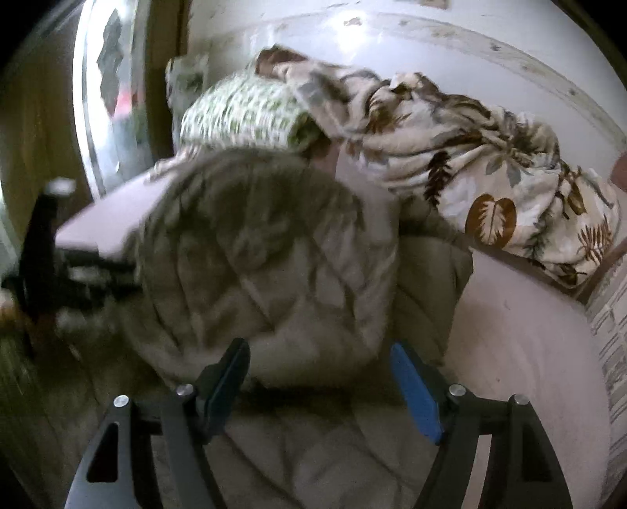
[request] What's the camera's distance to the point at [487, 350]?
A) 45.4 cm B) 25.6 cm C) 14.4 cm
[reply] B) 25.6 cm
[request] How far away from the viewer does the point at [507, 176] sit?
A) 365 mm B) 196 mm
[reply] A) 365 mm
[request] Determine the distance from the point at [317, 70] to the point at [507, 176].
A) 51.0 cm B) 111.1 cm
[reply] A) 51.0 cm
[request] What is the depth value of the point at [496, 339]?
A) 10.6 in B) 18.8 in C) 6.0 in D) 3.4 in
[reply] A) 10.6 in
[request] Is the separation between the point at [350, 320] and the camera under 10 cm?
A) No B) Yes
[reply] A) No
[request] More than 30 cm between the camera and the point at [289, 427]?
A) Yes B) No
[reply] B) No
